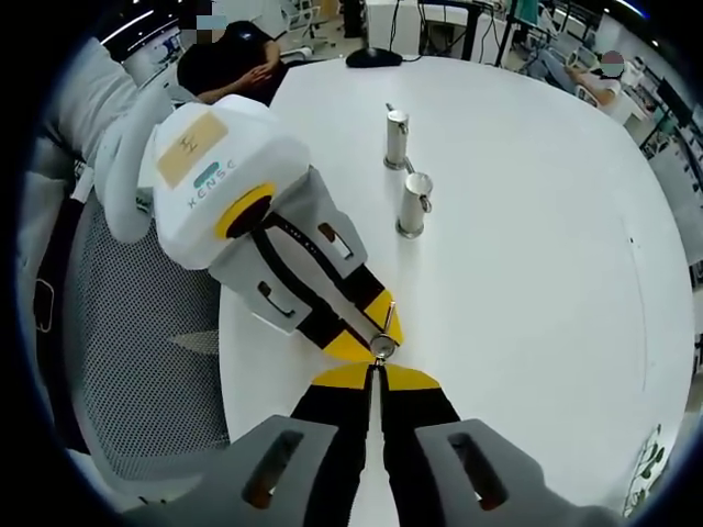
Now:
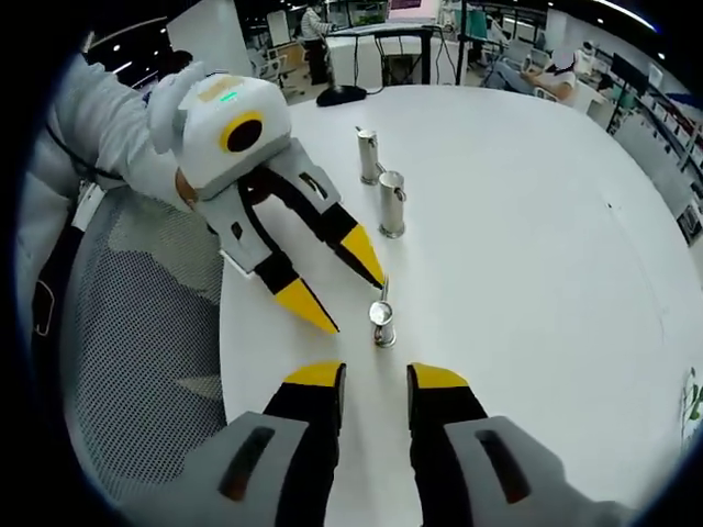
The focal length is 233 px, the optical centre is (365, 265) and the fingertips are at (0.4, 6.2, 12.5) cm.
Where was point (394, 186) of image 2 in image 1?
[421, 193]
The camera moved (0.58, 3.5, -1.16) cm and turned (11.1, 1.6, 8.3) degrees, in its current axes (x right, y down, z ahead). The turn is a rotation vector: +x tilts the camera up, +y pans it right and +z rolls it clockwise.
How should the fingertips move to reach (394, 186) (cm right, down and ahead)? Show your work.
Same point in image 1: (421, 193)
Lens distortion: small
Corrected for the turn = (421, 193) rotated by (-11.1, -1.6, -8.3) degrees = (405, 234)
Parallax in y = 234 − 186 = 48 px
Pixels from centre = 234 − 265 = -31 px
Depth = (focal length × move down − pixels from centre × move ahead) / parallax = (233 × 3.5 − (-31) × (-1.16)) / 48 = (815.5 − 35.96) / 48 = 779.54 / 48 = 16.2 cm
Right of the camera ≈ 2.1 cm
Down from the camera ≈ -5.8 cm
From the fingertips = (right, down, depth) − fingertips = (2.1, -5.8, 16.2) − (0.4, 6.2, 12.5) = (1.7, -12.0, 3.7) cm
Would closing now pinch that exact spot? no
